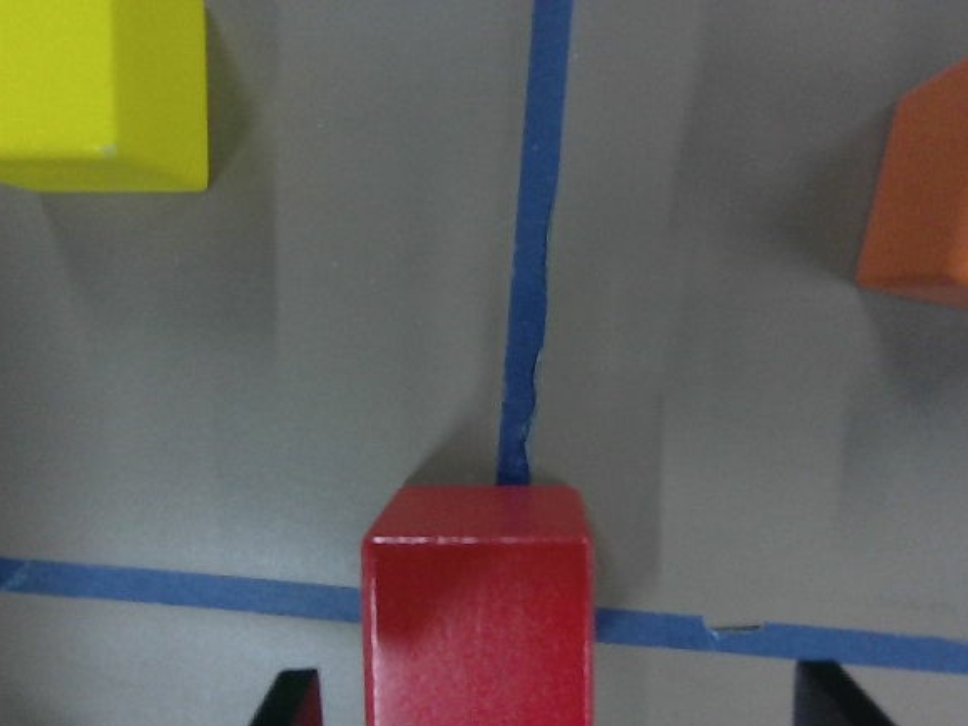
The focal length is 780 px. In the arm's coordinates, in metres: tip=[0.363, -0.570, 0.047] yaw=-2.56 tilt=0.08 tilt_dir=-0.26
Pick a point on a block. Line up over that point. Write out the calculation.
Block: at (478, 621)
Where the gripper would land: (551, 668)
Offset right in the picture ≈ -0.014 m
Offset up in the picture ≈ 0.011 m
Picture right, in the arm's axes = (cos(yaw), sin(yaw)) = (cos(-2.56), sin(-2.56)) = (-0.836, -0.549)
Picture up, in the arm's axes = (-sin(yaw), cos(yaw)) = (0.549, -0.836)
Move = offset right × picture right + offset up × picture up = -0.014 × (-0.836, -0.549) + 0.011 × (0.549, -0.836) = (0.018, -0.002) m
New position = tip + move = (0.363, -0.570) + (0.018, -0.002) = (0.381, -0.572) m
Distance to move = √(0.018² + (-0.002)²) = 0.018 m
Lined up before moving (within 0.02 m)? 0.018 < 0.02, so yes
